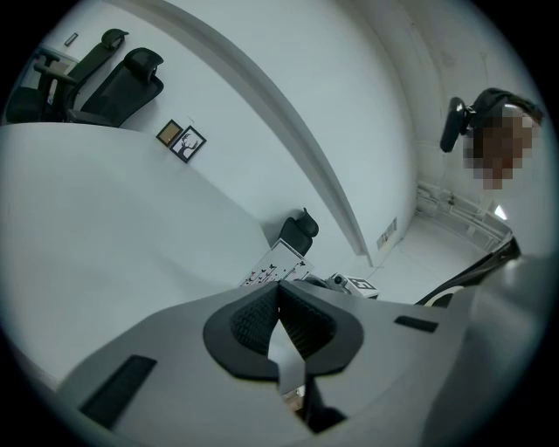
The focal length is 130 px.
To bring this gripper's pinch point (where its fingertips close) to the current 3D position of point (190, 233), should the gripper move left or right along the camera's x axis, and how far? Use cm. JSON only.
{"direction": "left", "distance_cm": 26.3}

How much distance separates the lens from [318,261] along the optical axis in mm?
1561

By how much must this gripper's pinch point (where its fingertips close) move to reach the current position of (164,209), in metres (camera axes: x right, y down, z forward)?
(-0.333, -0.087, 0.199)

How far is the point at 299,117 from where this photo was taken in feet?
2.281

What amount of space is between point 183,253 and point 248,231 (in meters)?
0.445

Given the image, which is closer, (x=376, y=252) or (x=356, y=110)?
(x=356, y=110)

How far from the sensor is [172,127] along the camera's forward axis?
57.4 centimetres

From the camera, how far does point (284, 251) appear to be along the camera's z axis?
18.6cm

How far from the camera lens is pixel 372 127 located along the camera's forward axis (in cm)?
88.0

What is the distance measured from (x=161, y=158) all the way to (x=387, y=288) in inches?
126.26

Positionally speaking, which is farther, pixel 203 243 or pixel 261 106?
pixel 261 106

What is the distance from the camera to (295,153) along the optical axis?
925 millimetres

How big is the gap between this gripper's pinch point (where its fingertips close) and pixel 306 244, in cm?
117.7

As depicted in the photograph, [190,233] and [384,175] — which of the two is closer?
[190,233]

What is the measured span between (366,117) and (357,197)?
73.3 centimetres

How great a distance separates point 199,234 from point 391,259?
3.018 metres

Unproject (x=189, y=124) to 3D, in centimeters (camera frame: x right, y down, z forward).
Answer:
(-55.5, -60.7, 61.6)

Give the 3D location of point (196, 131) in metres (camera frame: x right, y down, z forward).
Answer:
(-0.510, -0.567, 0.655)

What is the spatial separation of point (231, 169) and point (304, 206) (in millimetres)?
673

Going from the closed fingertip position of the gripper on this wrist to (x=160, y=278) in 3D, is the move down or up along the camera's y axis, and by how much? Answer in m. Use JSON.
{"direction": "down", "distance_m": 0.053}

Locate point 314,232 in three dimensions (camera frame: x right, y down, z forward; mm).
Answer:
(335, 104, 1214)

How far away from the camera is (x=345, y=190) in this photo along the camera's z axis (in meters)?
1.053

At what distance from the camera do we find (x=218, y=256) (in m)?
0.374

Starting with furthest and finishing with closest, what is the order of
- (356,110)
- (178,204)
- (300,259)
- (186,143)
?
(356,110), (186,143), (178,204), (300,259)

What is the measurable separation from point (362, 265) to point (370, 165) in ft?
6.188

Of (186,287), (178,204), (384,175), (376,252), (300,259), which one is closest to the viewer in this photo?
(300,259)

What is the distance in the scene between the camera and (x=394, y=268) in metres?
1.917
